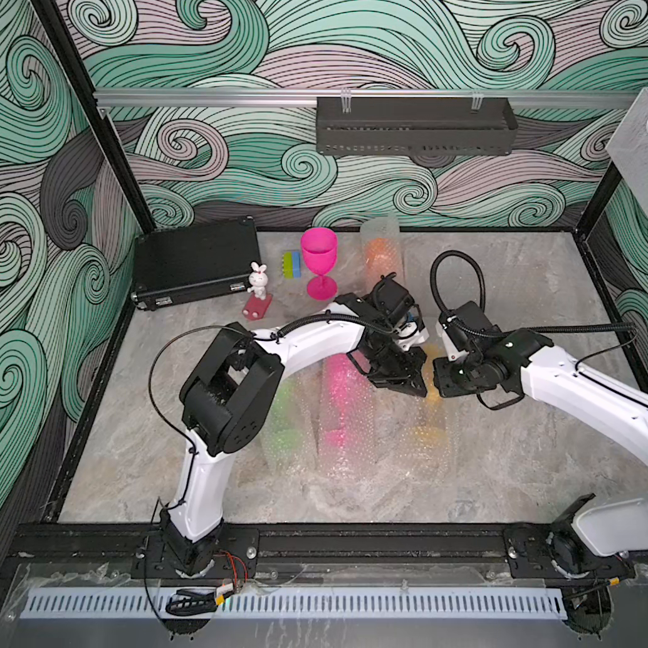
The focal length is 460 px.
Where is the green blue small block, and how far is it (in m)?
(290, 262), 1.164 m
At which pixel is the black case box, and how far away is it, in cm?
(219, 257), 116.0 cm
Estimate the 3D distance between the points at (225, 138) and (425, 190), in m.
0.518
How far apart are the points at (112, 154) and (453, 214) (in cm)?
86.4
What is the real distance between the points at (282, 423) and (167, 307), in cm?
44.3
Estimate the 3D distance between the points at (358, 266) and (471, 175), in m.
0.372
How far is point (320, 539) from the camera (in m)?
0.775
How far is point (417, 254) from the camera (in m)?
1.180
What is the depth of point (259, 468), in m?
0.841
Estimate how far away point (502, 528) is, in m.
0.779
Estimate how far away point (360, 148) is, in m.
1.050
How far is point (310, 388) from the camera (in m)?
0.946
